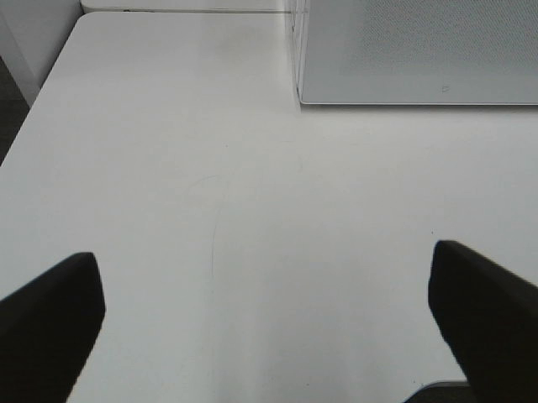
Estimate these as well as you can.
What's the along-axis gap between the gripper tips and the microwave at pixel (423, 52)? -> 15.8in.
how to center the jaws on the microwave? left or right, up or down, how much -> Right 7.3in and up 1.7in.
